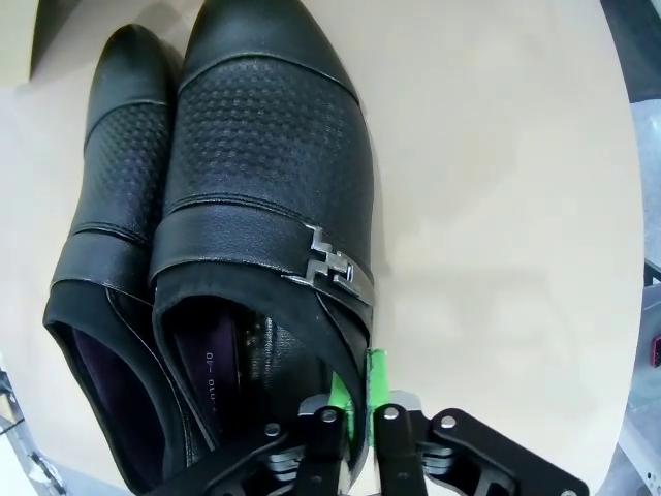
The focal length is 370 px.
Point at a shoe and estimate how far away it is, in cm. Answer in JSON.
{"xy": [260, 274], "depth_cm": 10.7}
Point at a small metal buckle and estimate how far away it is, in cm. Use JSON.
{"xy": [349, 276], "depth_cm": 12.6}
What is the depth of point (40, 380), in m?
0.285
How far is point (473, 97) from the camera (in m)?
0.172
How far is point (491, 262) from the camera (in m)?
0.185
